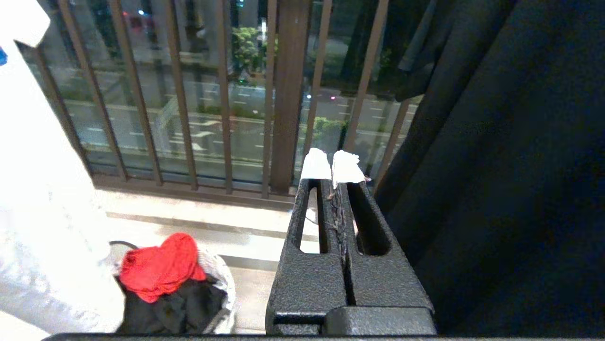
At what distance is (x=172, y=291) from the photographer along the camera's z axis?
2.663ft

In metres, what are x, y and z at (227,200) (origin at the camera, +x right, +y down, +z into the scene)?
(-0.286, 0.105, 1.140)

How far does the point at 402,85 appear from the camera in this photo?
86.3cm

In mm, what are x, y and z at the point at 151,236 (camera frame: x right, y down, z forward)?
(-611, 253, 1216)

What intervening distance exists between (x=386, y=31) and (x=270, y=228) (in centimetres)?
71.6

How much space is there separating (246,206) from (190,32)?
60.0cm

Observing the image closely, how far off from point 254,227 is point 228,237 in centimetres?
13.7

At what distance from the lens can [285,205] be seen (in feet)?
3.713

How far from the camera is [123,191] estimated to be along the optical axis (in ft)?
3.745

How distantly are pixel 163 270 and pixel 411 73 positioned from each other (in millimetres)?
851

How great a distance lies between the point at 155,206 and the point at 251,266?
0.427 meters

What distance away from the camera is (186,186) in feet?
3.749

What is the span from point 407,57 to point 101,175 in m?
1.131

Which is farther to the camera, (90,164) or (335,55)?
(90,164)

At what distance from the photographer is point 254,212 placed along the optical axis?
1.116 metres

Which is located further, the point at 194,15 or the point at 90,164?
the point at 90,164

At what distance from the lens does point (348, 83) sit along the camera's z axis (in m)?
0.872

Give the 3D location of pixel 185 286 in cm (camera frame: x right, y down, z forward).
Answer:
(-32.6, 31.0, 83.3)

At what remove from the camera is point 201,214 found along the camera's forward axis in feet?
3.588

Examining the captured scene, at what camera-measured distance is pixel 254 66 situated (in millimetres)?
870

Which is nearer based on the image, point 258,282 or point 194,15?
point 194,15
